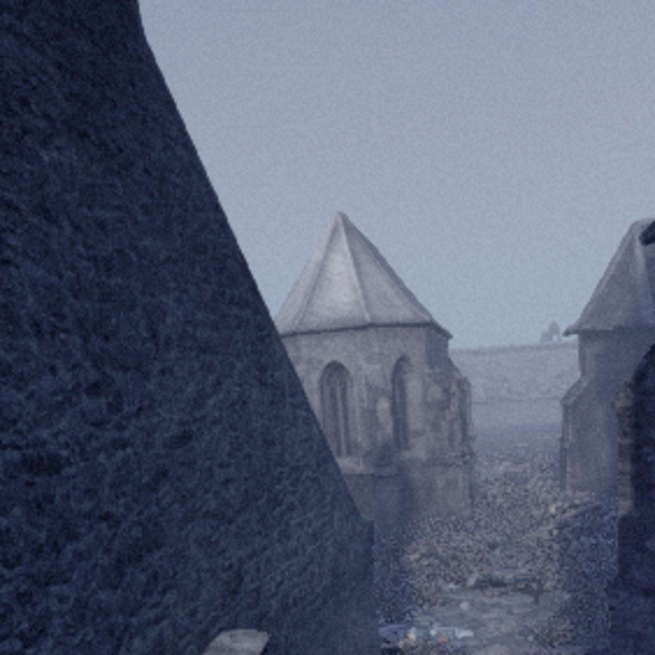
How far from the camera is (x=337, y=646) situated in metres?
9.40

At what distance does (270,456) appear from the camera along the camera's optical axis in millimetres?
7890

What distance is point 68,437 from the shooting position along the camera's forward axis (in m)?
4.69

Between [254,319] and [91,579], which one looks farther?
[254,319]

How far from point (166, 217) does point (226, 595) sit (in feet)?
10.9

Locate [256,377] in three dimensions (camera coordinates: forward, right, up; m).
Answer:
(7.77, -0.71, -0.56)

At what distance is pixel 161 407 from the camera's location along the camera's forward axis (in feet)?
19.4

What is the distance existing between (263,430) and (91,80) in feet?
12.1

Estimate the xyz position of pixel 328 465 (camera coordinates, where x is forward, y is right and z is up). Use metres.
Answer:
(9.74, 0.04, -1.88)

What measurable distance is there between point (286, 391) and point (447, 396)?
19574 millimetres

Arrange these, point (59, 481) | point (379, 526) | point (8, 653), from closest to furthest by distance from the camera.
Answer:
point (8, 653), point (59, 481), point (379, 526)

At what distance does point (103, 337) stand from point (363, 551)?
6895 millimetres

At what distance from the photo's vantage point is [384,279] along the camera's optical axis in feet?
94.6

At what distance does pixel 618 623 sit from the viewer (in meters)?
10.1

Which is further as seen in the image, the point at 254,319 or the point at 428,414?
the point at 428,414

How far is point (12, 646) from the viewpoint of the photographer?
3.86 meters

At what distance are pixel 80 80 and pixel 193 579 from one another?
382 cm

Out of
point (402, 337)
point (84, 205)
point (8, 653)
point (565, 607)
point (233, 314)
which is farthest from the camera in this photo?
point (402, 337)

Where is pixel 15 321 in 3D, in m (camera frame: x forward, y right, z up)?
(4.32, -1.72, 0.00)

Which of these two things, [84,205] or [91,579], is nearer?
[91,579]

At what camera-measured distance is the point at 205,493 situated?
642cm

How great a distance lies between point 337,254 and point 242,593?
2269 cm

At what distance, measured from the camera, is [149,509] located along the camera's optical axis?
556 cm
